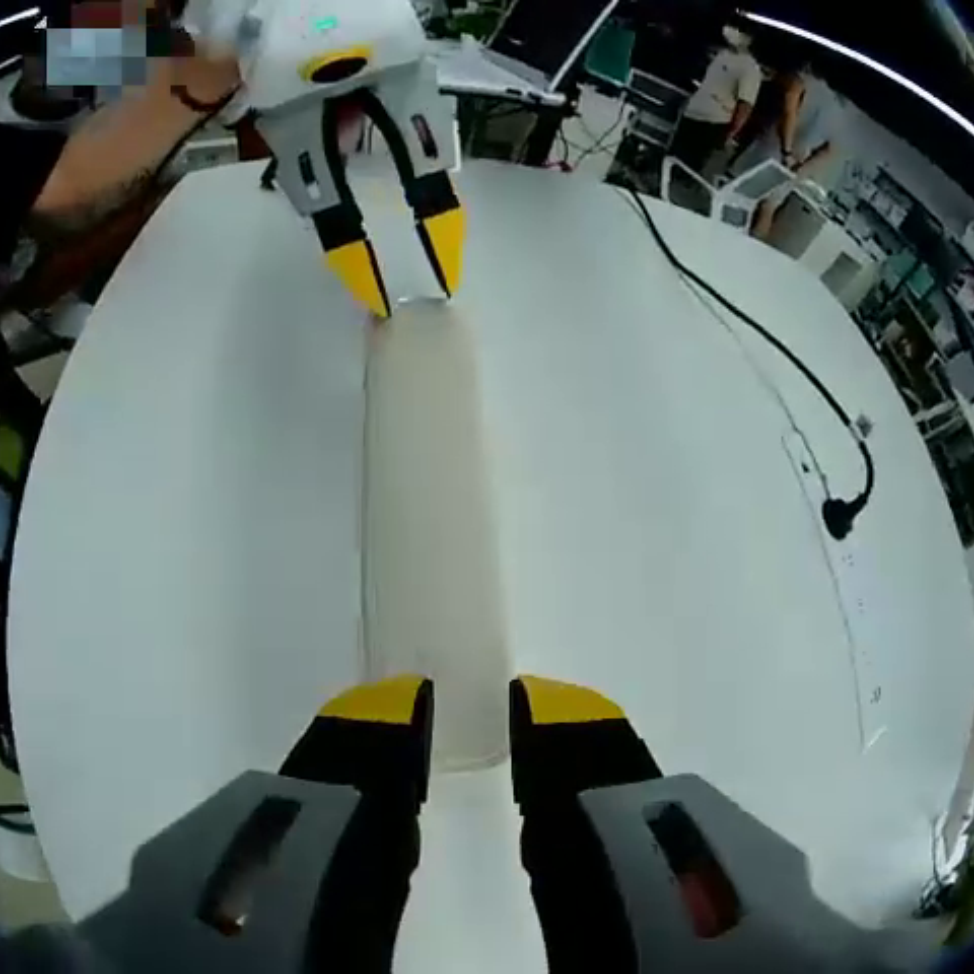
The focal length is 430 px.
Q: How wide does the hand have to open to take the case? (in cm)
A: Roughly 5.3 cm.
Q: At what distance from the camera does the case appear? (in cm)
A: Roughly 16.5 cm.
